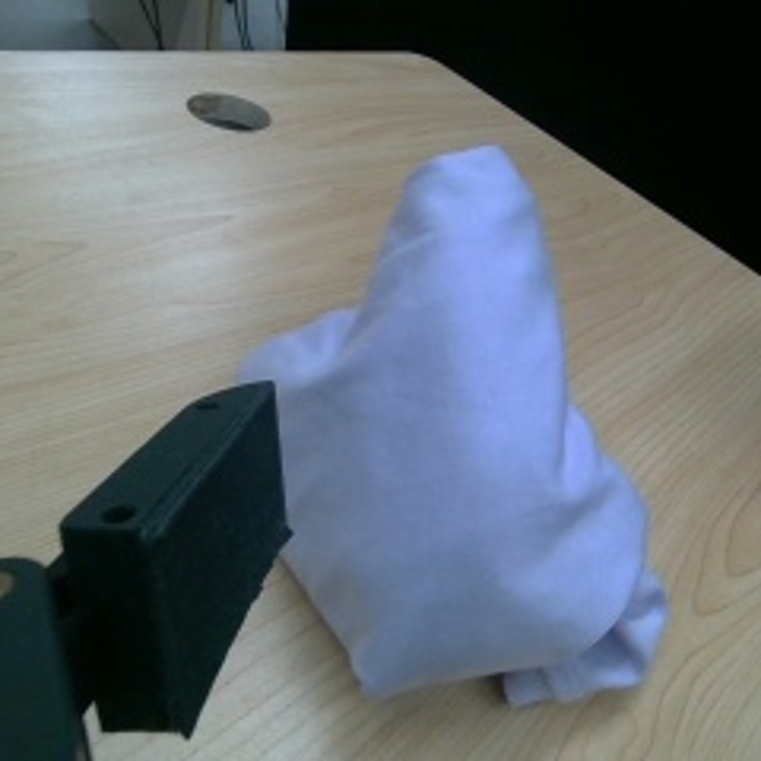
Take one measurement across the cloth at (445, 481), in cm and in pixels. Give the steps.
True size: about 13.1 cm
Edge pixels: (371, 275), (525, 702)
Size in the image = sqrt((525 - 371)^2 + (702 - 275)^2) = 454 px
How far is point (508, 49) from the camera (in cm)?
102.2
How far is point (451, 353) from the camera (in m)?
0.177
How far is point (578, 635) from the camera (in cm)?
16.8
